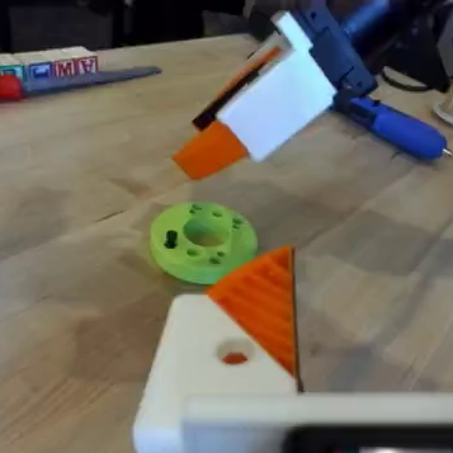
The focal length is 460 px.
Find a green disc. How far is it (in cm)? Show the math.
Pixel: (203, 235)
Edges: (150, 242), (256, 242)
Size in pixels = 256 - 150 = 106 px
Real size ≈ 8.6 cm
Distance = focal length × real size / size in pixels = 460 × 8.6 / 106 = 37.3 cm
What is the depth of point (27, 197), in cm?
39.7
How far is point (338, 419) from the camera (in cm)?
9.0
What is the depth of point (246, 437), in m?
0.092
